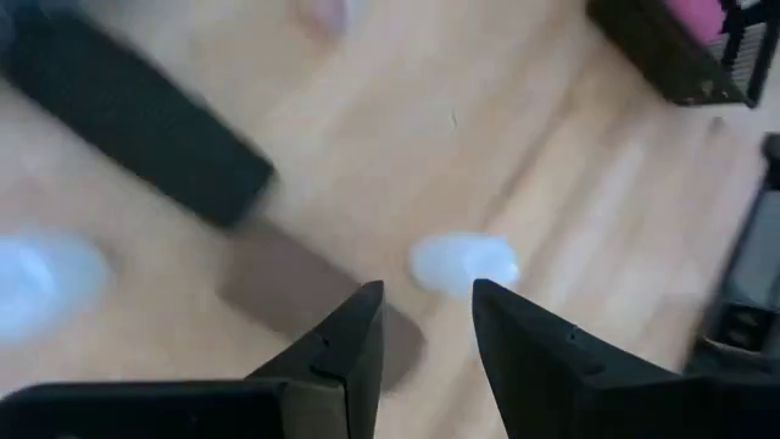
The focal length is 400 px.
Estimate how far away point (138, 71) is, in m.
0.169
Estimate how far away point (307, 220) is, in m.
0.214
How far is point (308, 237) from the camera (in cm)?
21.4
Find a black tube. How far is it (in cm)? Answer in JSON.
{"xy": [134, 122], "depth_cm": 16.9}
